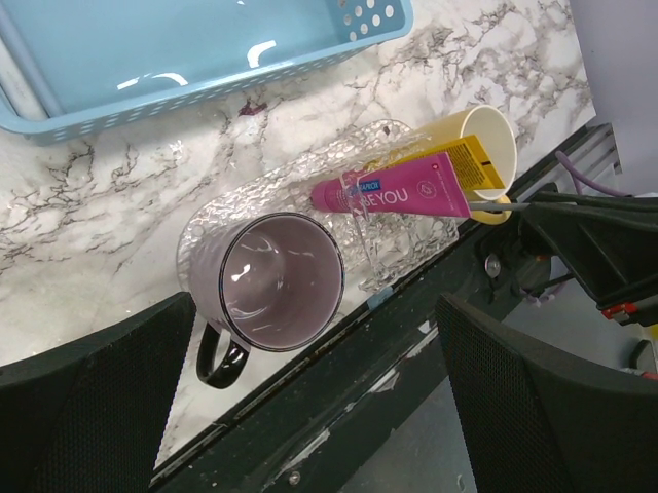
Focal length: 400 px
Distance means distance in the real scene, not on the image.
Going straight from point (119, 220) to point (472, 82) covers 42.8 cm.
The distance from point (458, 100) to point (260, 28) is 25.5 cm.
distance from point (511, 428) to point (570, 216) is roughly 22.5 cm
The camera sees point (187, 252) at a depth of 31.0 cm.
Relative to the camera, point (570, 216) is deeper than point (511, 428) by 18.0 cm.
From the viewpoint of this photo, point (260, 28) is 33.7 cm away.
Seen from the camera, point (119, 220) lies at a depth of 28.4 cm.
